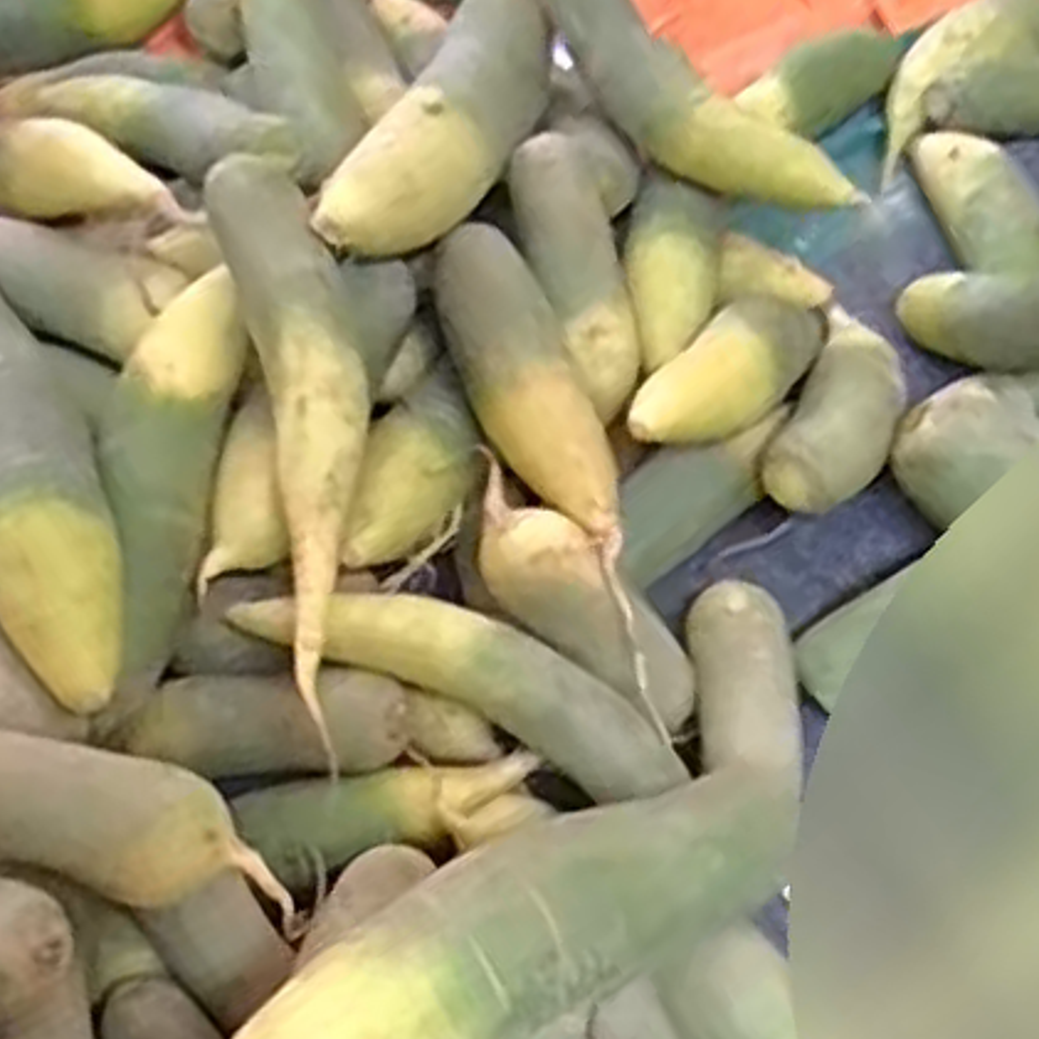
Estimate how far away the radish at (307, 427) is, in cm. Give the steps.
Opposite edges: (221, 161), (338, 771)
Real size: about 28.1 cm
Size in pixels = sqrt((338 - 221)^2 + (771 - 161)^2) = 621 px
Focal length: about 1410 px
Distance = focal length * real size / size in pixels = 1410 * 28.1 / 621 = 63.8 cm
